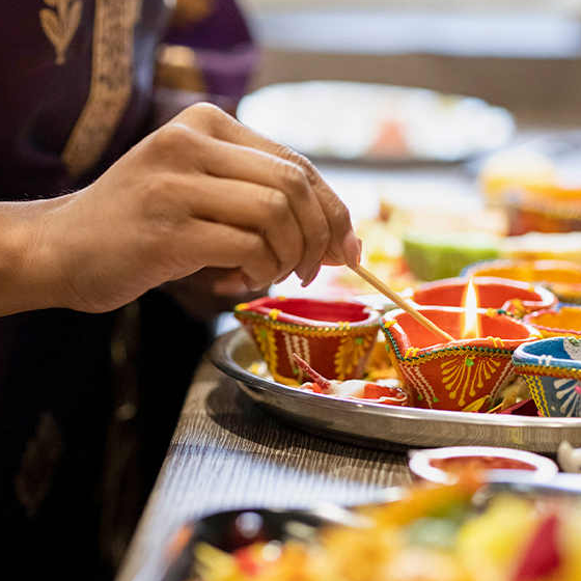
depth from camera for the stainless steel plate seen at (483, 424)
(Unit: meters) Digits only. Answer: 0.945
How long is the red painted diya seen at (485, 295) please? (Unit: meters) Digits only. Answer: 0.079
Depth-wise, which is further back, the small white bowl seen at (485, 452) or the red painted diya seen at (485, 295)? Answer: red painted diya
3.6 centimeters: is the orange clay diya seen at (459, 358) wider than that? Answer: Yep.
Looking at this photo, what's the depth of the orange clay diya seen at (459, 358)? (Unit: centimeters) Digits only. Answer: 98.2
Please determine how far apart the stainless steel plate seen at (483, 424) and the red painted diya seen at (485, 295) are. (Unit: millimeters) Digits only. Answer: 186
